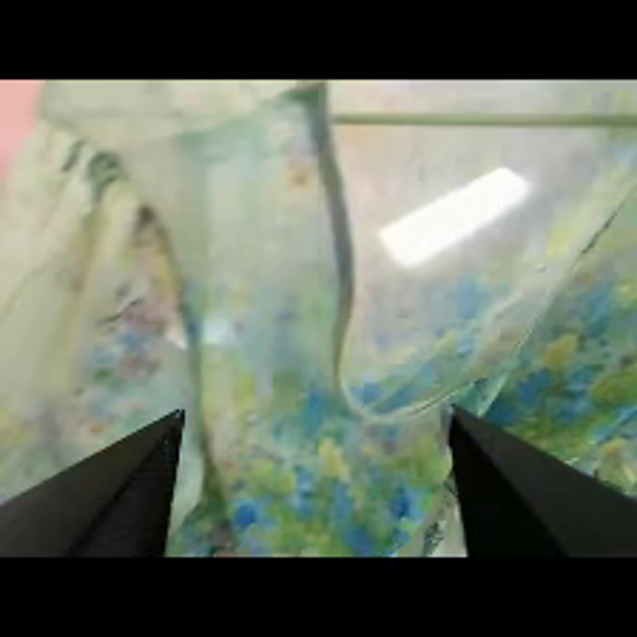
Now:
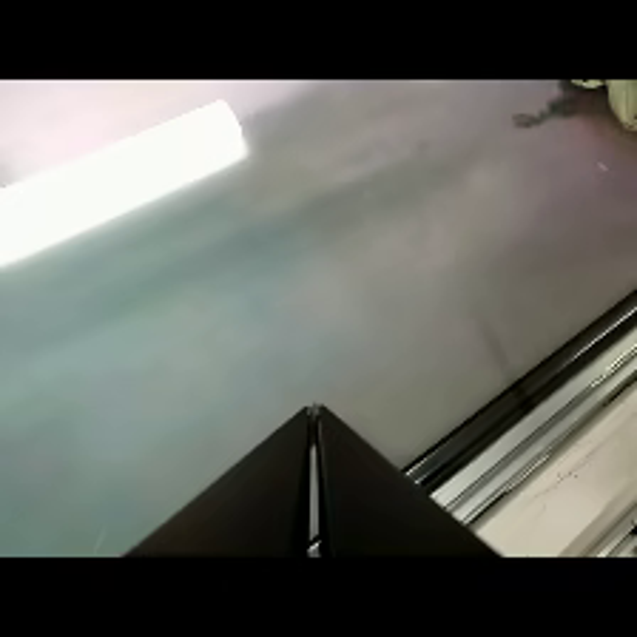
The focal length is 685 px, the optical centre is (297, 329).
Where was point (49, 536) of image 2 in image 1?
out of view
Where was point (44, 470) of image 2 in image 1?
out of view
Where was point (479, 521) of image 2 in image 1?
out of view
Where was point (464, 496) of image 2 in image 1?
out of view
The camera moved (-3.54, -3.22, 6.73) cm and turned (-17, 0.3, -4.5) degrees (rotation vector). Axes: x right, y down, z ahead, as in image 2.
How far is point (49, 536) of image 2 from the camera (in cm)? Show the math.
Same point in image 1: out of view, so can't triangulate
Depth ≈ 43.8 cm
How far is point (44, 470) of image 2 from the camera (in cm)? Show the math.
Same point in image 1: out of view, so can't triangulate
Depth ≈ 43.9 cm
